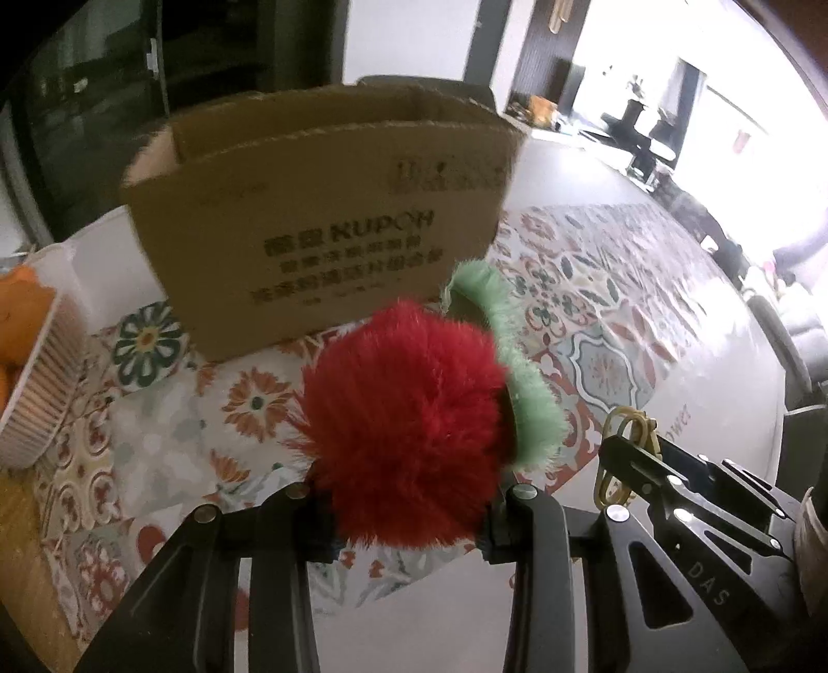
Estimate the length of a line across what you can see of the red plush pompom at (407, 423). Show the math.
Physical size ≈ 5.0 cm
Endpoints: (302, 412), (504, 435)
Apparent size = sqrt((504 - 302)^2 + (435 - 412)^2) = 203 px
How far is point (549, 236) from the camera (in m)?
0.364
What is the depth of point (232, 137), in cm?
18.8
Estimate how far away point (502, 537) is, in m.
0.068
